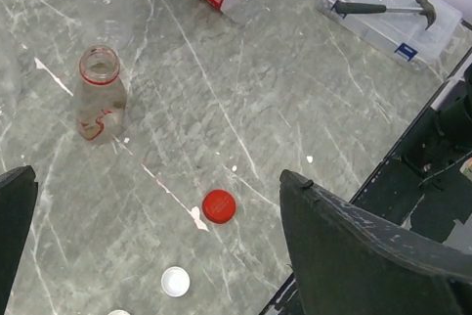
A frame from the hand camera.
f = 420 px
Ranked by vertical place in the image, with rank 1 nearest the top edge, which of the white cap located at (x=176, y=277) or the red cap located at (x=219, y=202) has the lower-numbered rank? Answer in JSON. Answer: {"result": "the red cap"}
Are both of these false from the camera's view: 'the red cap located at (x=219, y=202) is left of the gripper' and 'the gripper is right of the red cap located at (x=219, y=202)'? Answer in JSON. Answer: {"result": "yes"}
